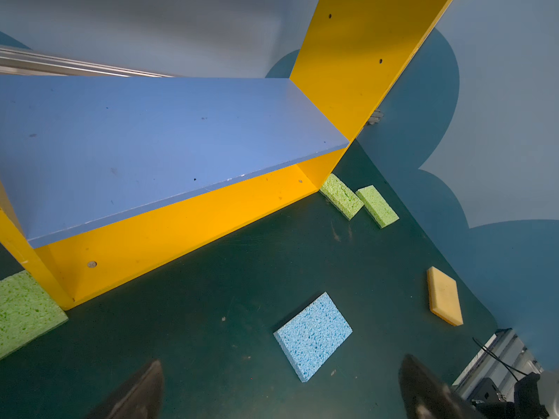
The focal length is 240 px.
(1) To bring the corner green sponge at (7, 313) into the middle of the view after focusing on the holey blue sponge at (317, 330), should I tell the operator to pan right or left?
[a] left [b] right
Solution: a
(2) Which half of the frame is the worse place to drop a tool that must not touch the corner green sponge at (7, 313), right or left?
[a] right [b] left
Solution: b
